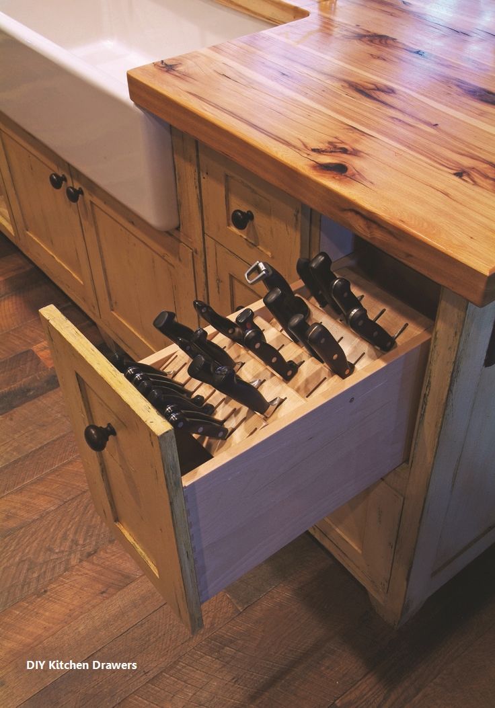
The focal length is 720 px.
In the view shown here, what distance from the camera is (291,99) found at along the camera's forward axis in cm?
101

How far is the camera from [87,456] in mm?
984

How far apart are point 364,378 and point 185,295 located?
2.05ft

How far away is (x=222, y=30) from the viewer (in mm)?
1544

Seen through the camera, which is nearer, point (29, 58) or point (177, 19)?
point (29, 58)

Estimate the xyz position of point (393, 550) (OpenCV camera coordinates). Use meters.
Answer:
(0.23, 0.31, 1.16)

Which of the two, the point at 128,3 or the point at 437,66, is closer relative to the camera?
the point at 437,66

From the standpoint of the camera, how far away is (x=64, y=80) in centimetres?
131

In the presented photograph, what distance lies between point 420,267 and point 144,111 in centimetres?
58

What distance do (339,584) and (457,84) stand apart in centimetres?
89

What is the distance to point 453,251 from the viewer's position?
2.45 ft

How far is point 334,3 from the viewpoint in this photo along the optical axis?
1.30 metres

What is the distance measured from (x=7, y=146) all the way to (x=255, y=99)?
99cm

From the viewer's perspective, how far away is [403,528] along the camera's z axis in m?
1.11

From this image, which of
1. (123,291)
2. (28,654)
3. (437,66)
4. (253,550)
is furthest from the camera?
(123,291)

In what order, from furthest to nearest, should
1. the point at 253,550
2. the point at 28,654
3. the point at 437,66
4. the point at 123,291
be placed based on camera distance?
the point at 123,291
the point at 28,654
the point at 437,66
the point at 253,550

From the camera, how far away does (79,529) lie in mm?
1471

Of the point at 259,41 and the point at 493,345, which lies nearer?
the point at 493,345

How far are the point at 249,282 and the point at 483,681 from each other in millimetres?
814

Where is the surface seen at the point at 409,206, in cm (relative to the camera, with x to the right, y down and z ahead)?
(18, -17, 81)

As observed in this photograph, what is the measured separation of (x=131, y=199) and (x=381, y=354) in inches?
23.9

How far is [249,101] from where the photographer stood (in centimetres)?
102

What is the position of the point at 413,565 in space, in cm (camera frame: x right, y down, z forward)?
(26, 34, 115)
